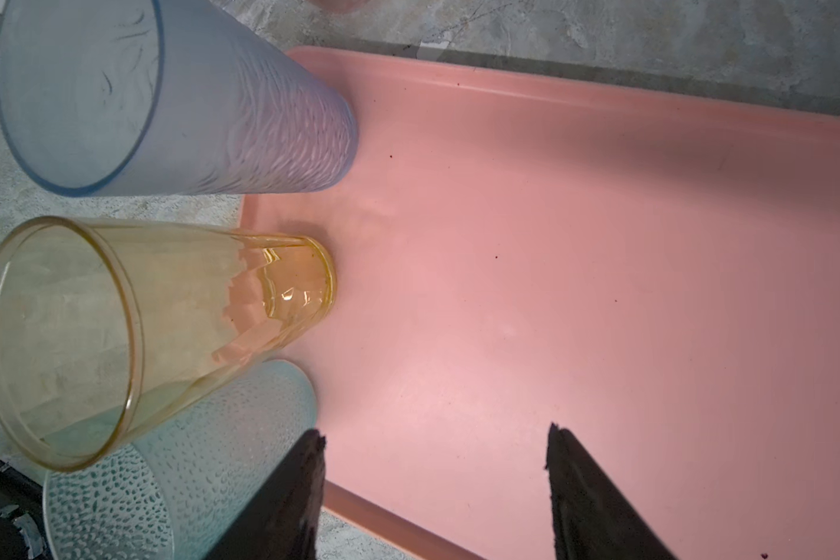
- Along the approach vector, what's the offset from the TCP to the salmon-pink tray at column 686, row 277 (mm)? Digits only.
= 106
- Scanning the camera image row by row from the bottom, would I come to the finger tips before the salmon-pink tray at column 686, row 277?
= yes
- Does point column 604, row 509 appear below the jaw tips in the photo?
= yes
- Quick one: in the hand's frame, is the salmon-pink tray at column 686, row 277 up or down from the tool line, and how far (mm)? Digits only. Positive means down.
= 26
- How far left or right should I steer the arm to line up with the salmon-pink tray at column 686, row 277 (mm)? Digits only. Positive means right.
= 130
